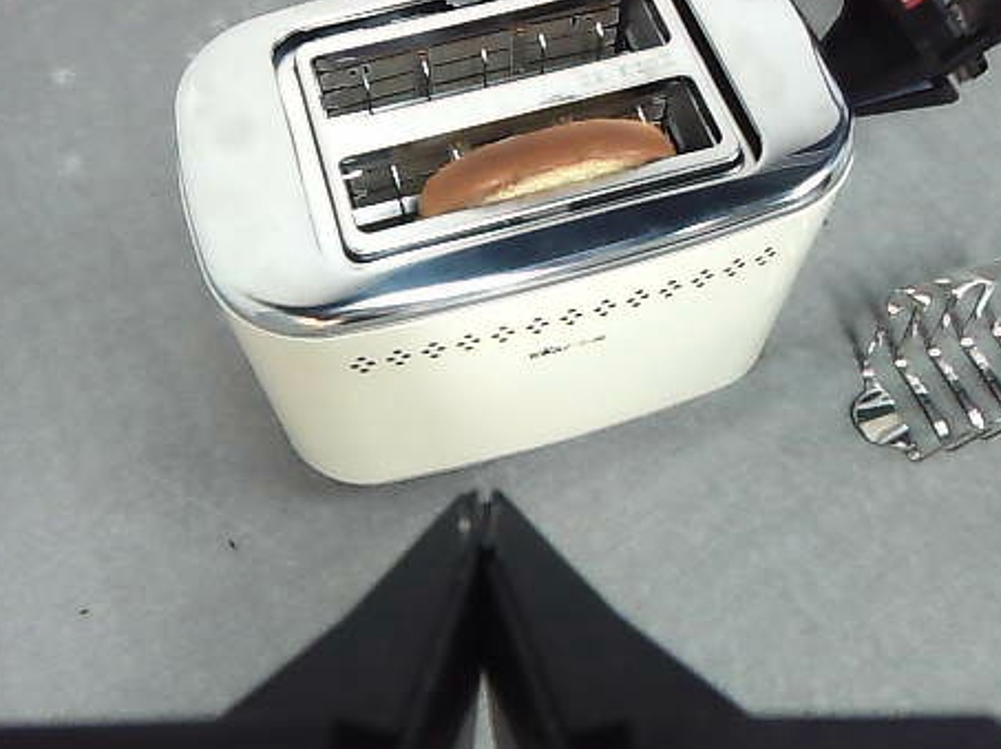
Real dimensions only: which is smaller, the bread or the toaster?
The bread
Given that the toaster won't move, must the bread go left or right to reach it?
Left
To reach the bread in this image, which way should the toaster go vertically?
Up
